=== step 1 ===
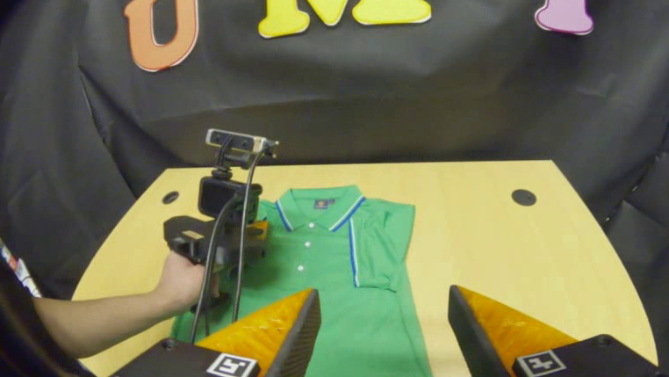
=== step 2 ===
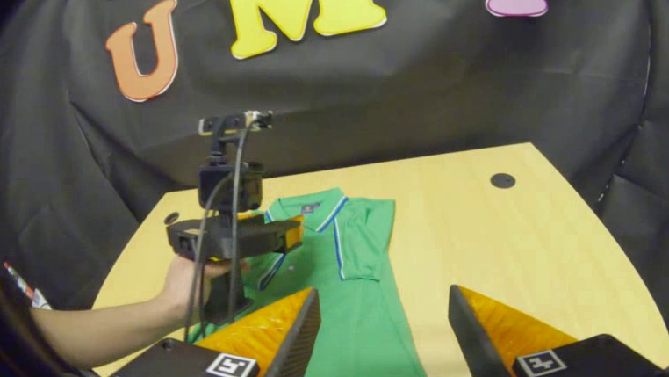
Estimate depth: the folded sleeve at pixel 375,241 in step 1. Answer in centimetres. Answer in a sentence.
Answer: In camera coordinates, the folded sleeve at pixel 375,241 in step 1 has a depth of 46.2 cm.
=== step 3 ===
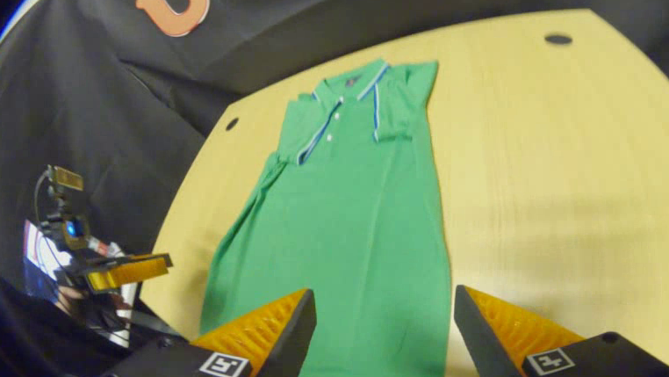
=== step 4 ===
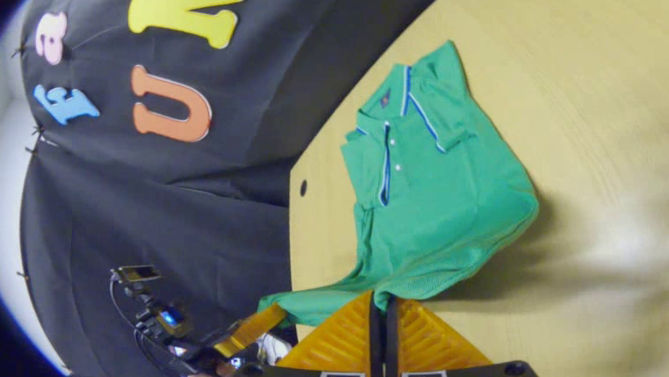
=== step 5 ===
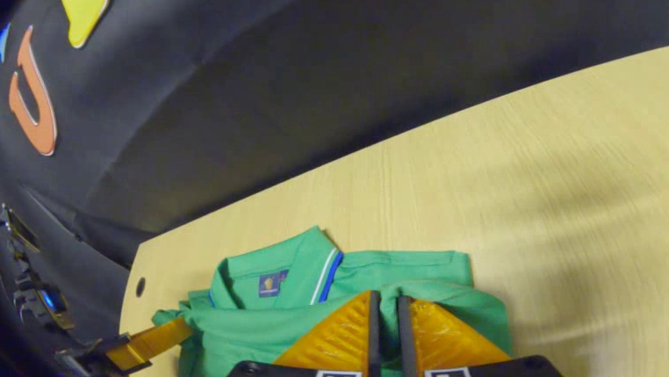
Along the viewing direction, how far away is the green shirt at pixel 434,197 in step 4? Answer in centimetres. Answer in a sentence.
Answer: Along the camera's viewing axis, the green shirt at pixel 434,197 in step 4 is 35.5 cm out.
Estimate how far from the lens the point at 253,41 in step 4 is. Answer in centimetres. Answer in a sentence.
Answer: The camera is separated from the point at 253,41 in step 4 by 53.3 cm.
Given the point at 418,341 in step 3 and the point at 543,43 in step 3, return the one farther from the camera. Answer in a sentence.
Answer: For the point at 418,341 in step 3 versus the point at 543,43 in step 3, the deeper object is the point at 543,43 in step 3.
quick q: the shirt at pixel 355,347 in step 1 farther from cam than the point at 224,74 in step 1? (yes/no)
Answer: No.
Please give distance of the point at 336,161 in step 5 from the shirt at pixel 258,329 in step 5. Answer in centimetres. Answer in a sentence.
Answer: Going straight from the point at 336,161 in step 5 to the shirt at pixel 258,329 in step 5 covers 21.3 cm.
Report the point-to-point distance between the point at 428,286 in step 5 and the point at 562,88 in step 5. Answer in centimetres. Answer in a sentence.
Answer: A string stretched from the point at 428,286 in step 5 to the point at 562,88 in step 5 would measure 25.1 cm.
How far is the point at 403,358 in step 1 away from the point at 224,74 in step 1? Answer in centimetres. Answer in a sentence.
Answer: The direct distance between the point at 403,358 in step 1 and the point at 224,74 in step 1 works out to 68.9 cm.
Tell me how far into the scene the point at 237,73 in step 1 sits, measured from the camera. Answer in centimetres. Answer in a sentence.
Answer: Looking through the camera, the point at 237,73 in step 1 is about 56.5 cm away.
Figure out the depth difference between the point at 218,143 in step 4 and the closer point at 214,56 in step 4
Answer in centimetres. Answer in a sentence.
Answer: The offset in depth of the point at 218,143 in step 4 relative to the point at 214,56 in step 4 is 29.9 cm.
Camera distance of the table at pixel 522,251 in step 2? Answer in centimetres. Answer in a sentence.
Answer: The estimated depth of the table at pixel 522,251 in step 2 from the camera is 36.6 cm.
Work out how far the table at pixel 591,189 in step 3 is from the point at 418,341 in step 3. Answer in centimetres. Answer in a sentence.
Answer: Between the table at pixel 591,189 in step 3 and the point at 418,341 in step 3, the distance is 24.0 cm.
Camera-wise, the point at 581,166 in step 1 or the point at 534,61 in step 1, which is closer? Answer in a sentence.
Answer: The nearer to the camera, of the point at 581,166 in step 1 and the point at 534,61 in step 1, is the point at 534,61 in step 1.
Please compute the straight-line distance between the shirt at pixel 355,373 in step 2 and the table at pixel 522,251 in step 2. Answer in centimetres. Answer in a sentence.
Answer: The estimated distance from the table at pixel 522,251 in step 2 to the shirt at pixel 355,373 in step 2 is 32.4 cm.
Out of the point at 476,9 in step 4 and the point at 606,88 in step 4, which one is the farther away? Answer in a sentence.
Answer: Seen from the camera, of the point at 476,9 in step 4 and the point at 606,88 in step 4 the further one is the point at 476,9 in step 4.
